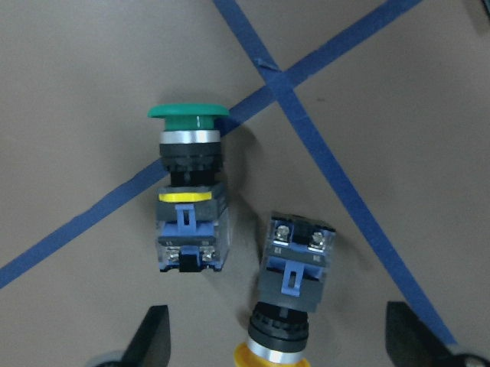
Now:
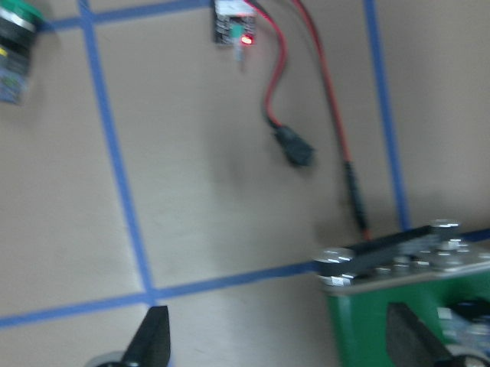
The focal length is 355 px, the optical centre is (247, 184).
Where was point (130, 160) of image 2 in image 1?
[417, 261]
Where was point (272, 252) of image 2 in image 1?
out of view
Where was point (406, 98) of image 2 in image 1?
out of view
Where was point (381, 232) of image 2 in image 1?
out of view
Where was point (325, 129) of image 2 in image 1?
out of view
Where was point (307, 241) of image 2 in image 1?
out of view
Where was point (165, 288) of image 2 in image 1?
out of view
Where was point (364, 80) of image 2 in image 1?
out of view
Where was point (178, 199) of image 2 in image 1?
out of view
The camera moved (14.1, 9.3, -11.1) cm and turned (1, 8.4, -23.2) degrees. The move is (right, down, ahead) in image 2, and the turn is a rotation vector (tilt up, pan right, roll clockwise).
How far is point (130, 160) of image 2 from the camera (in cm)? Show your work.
Match in image 1: (417, 261)
Lens distortion: small
Corrected for the turn = (417, 261) rotated by (-1, -8.4, 23.2) degrees = (316, 312)
Parallax in x = 316 - 130 = 186 px
Pixels from centre = 316 - 247 = 69 px
Depth = (focal length * move right - pixels from centre * move ahead) / parallax = (355 * 14.1 - 69 * (-11.1)) / 186 = (5005.5 - (-765.9)) / 186 = 5771.4 / 186 = 31.0 cm
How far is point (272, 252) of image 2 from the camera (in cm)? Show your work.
Match in image 1: out of view, so can't triangulate
Depth ~ 31.9 cm
